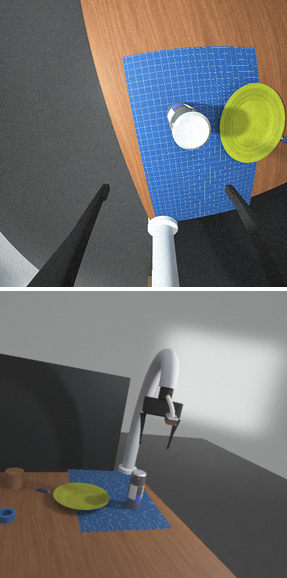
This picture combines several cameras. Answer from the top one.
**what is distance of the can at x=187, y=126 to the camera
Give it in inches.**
The camera is 7.9 inches from the can at x=187, y=126.

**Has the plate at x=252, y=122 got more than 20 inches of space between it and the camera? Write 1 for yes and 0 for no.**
0

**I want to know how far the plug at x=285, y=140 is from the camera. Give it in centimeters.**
Close to 31.5 centimeters.

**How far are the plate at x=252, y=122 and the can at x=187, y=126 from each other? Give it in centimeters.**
Looks like 22.9 centimeters.

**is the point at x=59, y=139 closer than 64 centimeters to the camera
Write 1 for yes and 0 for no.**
0

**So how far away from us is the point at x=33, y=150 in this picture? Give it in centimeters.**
The camera is 147.1 centimeters from the point at x=33, y=150.

